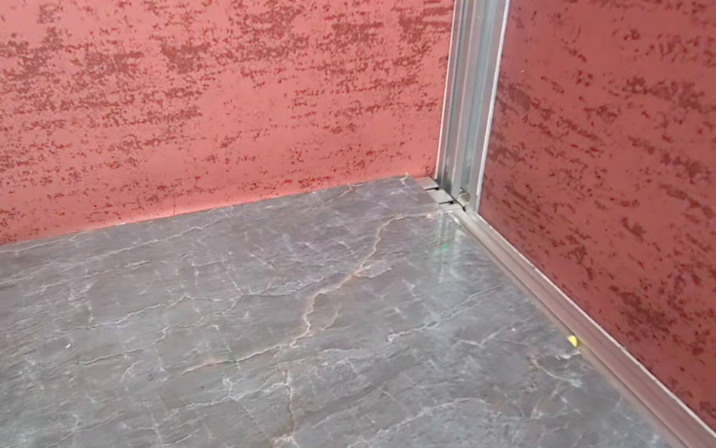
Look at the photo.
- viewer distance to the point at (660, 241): 0.34m
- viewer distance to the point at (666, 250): 0.34m
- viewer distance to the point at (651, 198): 0.35m
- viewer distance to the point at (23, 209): 0.42m
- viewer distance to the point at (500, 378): 0.28m
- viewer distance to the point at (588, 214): 0.40m
